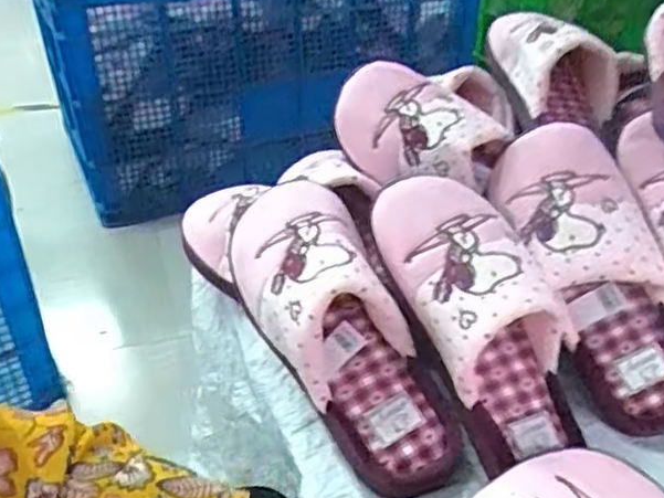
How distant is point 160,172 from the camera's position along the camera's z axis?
1.647m

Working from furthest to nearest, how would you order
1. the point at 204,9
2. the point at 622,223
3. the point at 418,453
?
the point at 204,9 > the point at 622,223 > the point at 418,453

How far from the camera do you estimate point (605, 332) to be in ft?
1.642

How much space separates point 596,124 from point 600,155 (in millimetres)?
118

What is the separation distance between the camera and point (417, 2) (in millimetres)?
1714

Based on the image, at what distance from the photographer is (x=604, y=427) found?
0.487 meters

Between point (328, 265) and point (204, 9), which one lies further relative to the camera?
point (204, 9)

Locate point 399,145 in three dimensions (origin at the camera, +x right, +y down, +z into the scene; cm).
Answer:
(5.5, -8.4, 57.1)

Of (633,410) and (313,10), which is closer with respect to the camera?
(633,410)

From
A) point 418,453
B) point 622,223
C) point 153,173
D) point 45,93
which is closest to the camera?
point 418,453

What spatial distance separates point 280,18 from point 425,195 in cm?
122.1

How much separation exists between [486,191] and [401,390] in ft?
0.607

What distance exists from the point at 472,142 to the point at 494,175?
1.56 inches

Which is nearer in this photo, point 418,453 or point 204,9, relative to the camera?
point 418,453

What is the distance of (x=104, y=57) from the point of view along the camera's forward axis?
1.463 meters

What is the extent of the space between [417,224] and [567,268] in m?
0.110

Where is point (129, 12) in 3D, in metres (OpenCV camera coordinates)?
(-0.413, -0.483, 1.473)

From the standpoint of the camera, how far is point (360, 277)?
0.445 metres

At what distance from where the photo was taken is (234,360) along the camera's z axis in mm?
593

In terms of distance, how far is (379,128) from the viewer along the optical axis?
58.8 centimetres

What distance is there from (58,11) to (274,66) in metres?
0.470

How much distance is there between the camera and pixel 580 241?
0.490m

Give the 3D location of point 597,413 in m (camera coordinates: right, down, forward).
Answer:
(0.191, 0.119, 0.495)
